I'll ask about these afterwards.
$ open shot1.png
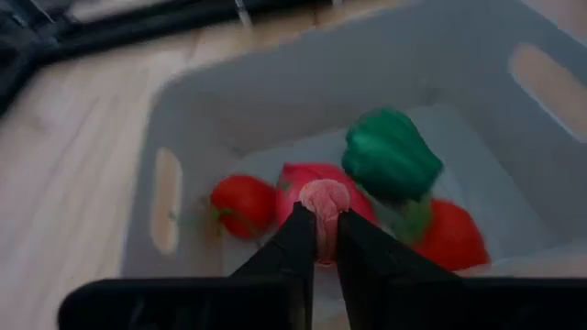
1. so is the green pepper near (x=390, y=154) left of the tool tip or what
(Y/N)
N
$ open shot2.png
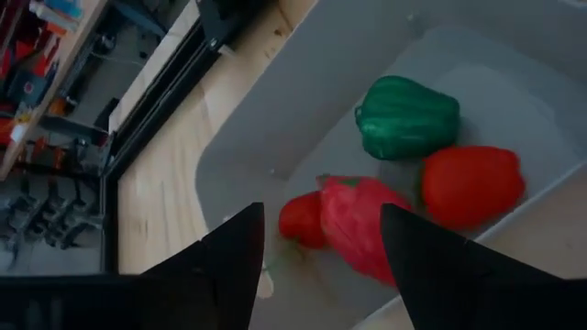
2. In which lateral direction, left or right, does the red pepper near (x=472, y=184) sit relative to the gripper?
right
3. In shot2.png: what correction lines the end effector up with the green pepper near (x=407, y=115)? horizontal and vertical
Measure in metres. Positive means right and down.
+0.05, -0.03
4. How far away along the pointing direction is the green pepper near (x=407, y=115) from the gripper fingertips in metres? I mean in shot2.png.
0.07
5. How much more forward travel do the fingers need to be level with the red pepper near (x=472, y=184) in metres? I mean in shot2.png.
0.03
